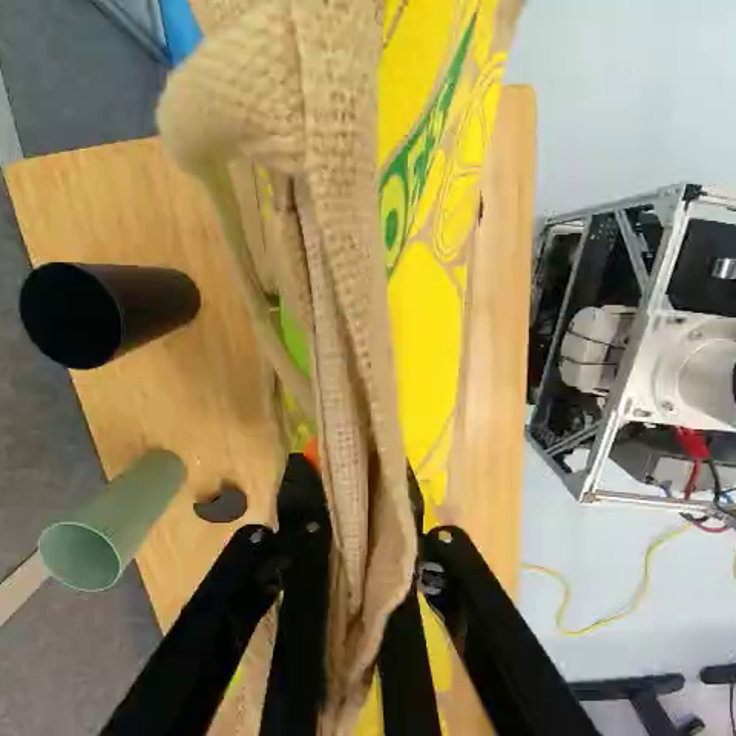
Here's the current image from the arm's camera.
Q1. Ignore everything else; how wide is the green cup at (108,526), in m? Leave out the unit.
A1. 0.077

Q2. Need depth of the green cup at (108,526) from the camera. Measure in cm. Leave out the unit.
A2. 37.8

